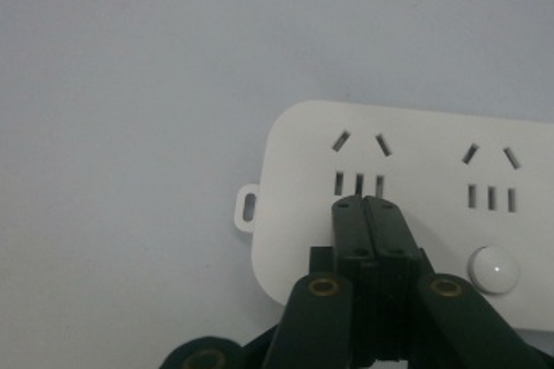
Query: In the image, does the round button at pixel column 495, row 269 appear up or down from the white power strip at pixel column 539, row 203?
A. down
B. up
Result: A.
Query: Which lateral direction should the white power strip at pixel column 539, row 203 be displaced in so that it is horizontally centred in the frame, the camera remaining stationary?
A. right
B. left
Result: B.
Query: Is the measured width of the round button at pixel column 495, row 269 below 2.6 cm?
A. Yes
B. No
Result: A.
